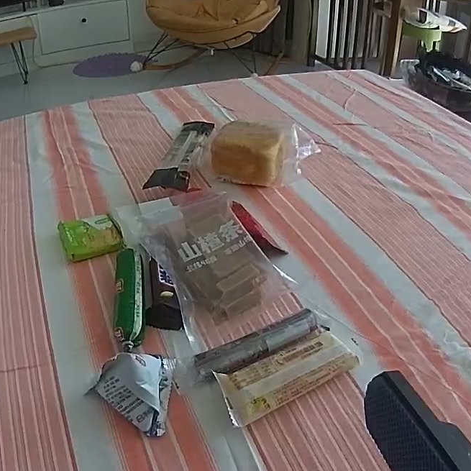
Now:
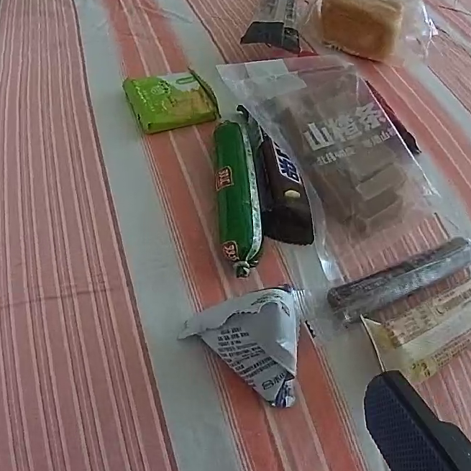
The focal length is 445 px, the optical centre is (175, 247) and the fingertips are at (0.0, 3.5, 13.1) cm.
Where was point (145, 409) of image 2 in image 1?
[59, 440]
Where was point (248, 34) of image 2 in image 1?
[149, 180]
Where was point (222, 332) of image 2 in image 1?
[105, 382]
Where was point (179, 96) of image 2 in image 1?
[96, 233]
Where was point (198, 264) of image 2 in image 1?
[100, 346]
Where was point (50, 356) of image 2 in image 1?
out of view
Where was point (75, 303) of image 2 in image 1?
[16, 374]
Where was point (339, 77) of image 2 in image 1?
[211, 205]
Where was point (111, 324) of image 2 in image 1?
[39, 387]
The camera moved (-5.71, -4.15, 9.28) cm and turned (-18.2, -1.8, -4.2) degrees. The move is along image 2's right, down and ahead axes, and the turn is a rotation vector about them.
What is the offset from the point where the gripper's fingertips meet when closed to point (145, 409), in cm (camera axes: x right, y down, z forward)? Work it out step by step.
In image 1: (59, 440)
Lens distortion: too large to triangulate
Depth by eye ≈ 18.7 cm
Right of the camera ≈ -1.3 cm
Down from the camera ≈ 7.2 cm
Offset = (right, down, depth) - fingertips = (-1.3, 7.2, 18.7) - (0.0, 3.5, 13.1) = (-1.3, 3.7, 5.6) cm
Would closing now pinch that exact spot? no
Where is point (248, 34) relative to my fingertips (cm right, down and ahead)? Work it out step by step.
In image 1: (149, 180)
Lens distortion: too large to triangulate
Depth by eye ≈ 30.1 cm
Right of the camera ≈ 5.5 cm
Down from the camera ≈ -15.9 cm
Offset = (right, down, depth) - fingertips = (5.5, -15.9, 30.1) - (0.0, 3.5, 13.1) = (5.5, -19.4, 17.0) cm
Would closing now pinch that exact spot? no
